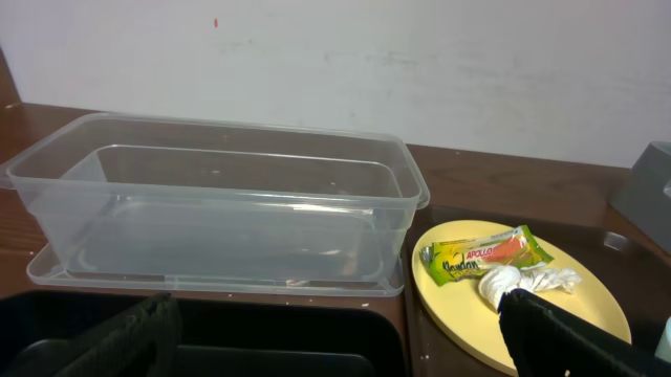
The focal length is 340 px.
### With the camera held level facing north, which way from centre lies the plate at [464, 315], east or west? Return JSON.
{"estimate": "east"}

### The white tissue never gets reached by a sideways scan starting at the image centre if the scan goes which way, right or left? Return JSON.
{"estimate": "left"}

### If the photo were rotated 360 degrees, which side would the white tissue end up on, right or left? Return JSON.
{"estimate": "right"}

